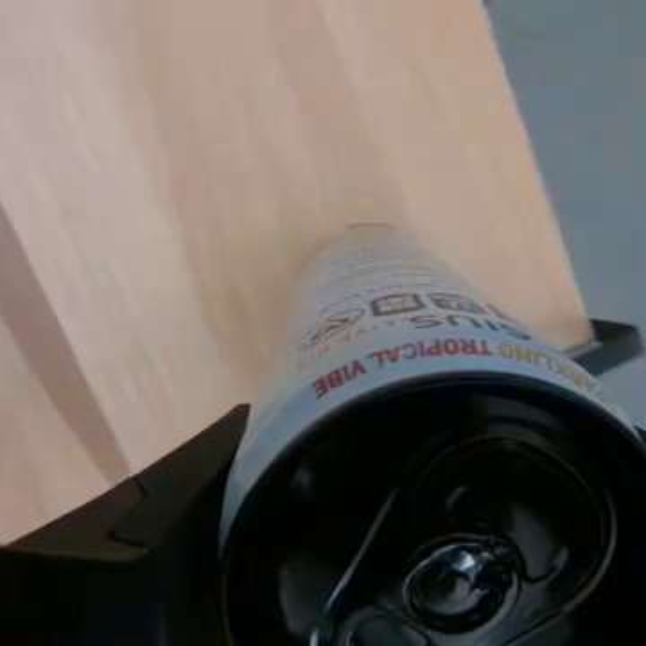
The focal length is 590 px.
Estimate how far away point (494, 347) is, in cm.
7.4
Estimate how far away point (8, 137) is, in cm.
20.4
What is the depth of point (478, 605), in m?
0.070
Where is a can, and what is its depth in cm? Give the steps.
Pixel: (451, 517)
Edge pixels: (244, 435), (637, 435)
Size in pixels = 637 - 244 = 393 px
Actual size: about 5.0 cm
Depth = focal length * actual size / size in pixels = 590 * 5.0 / 393 = 7.5 cm
